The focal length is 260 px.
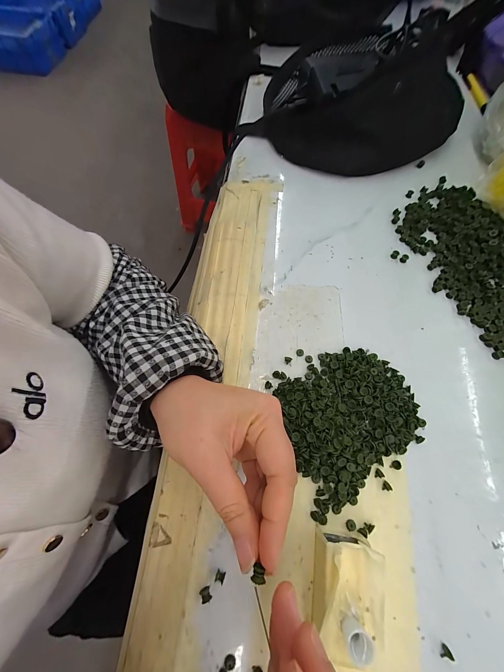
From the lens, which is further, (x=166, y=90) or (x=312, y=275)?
(x=166, y=90)

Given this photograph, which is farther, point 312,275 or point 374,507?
point 312,275

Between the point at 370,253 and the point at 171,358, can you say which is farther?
the point at 370,253

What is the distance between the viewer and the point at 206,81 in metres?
0.615

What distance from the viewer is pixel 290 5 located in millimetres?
436

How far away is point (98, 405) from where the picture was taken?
0.209 metres

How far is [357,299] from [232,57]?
60.8 cm

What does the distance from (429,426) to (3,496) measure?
1.008ft

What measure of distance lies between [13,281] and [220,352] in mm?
151

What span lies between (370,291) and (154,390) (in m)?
0.234

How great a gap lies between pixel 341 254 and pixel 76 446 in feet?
1.012

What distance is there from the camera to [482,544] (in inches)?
7.49

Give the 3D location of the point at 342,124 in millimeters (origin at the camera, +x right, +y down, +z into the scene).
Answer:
(109, -254, 307)

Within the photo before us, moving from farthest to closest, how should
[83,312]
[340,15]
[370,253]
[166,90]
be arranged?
[166,90] → [340,15] → [370,253] → [83,312]

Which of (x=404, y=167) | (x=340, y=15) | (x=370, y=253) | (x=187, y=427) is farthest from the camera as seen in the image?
(x=340, y=15)

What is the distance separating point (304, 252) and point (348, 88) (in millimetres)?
195

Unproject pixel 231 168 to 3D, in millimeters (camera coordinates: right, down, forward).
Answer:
(-27, -227, 346)

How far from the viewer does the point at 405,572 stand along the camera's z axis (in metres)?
0.184

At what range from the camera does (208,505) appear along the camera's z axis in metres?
0.202

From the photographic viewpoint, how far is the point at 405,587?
7.13 inches

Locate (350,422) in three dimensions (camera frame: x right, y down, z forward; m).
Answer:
(0.084, 0.073, 0.217)

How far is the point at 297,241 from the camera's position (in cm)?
29.8

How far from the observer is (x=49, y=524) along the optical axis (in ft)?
0.563
